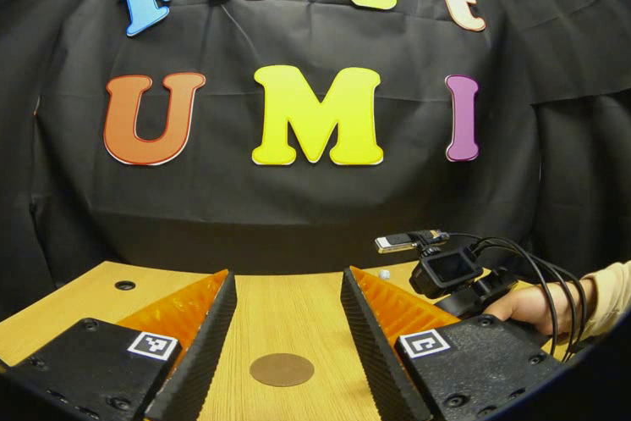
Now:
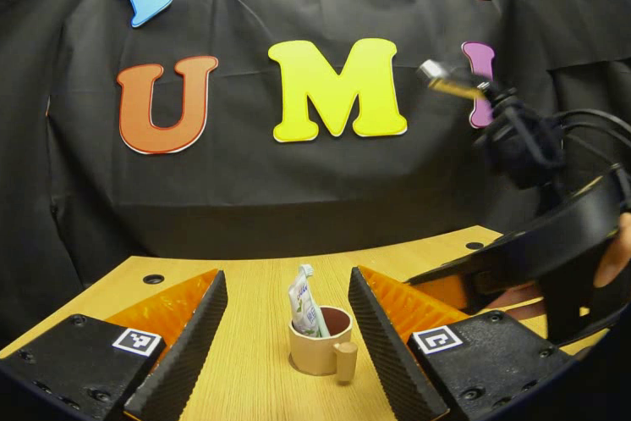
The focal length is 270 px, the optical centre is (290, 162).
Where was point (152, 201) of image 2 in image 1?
[129, 210]
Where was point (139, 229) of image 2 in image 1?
[114, 235]
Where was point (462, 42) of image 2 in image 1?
[446, 75]
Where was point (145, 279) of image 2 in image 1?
[116, 285]
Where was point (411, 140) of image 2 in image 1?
[386, 170]
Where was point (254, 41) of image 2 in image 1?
[242, 62]
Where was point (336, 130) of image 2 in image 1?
[313, 157]
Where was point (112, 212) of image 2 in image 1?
[89, 217]
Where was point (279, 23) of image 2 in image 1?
[268, 46]
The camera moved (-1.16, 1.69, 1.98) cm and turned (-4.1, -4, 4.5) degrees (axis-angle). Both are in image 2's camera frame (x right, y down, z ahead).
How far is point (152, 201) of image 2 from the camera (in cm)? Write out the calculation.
In image 1: (129, 210)
Lens distortion: too large to triangulate
Estimated depth ≈ 62.3 cm
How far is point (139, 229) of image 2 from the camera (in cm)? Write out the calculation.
In image 1: (114, 235)
Lens distortion: too large to triangulate
Estimated depth ≈ 62.8 cm
